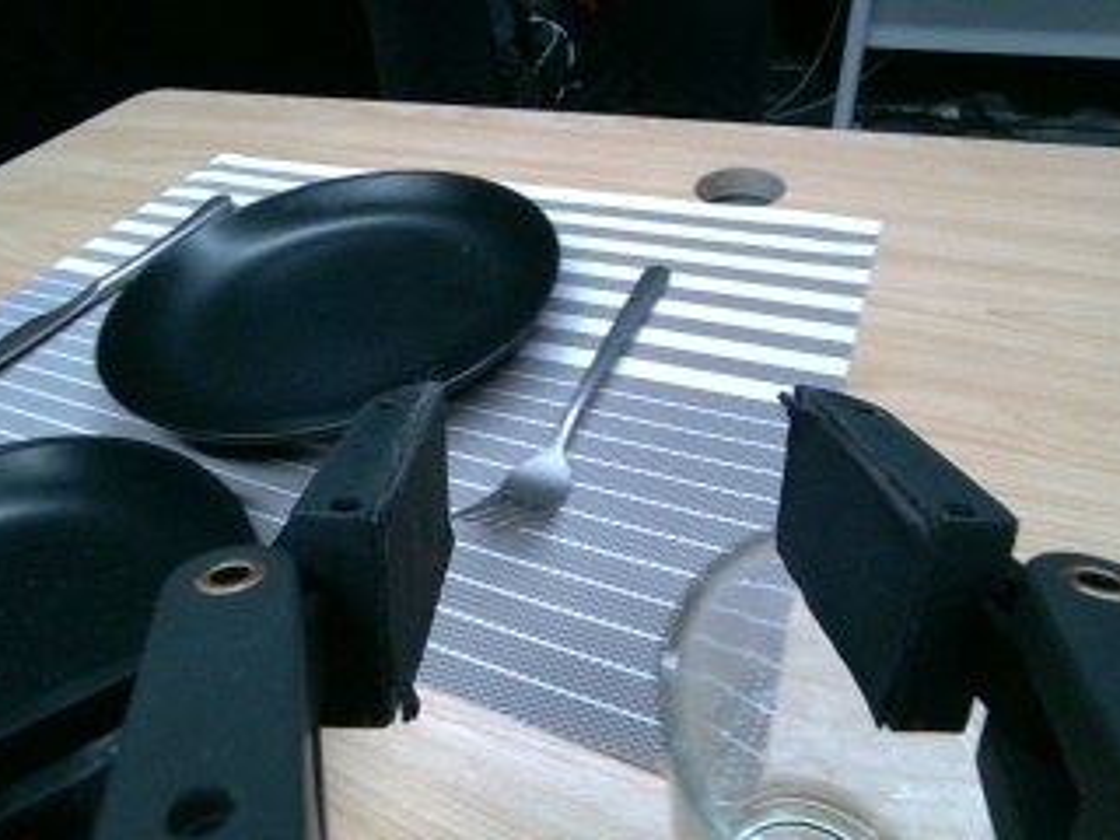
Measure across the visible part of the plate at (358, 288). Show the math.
Real size ≈ 20.5 cm
Edges: (110, 391), (547, 221)
Size in the image = √((547 - 110)² + (391 - 221)²) = 469 px
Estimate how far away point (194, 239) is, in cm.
39.6
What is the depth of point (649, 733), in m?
0.210
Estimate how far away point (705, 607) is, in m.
0.125
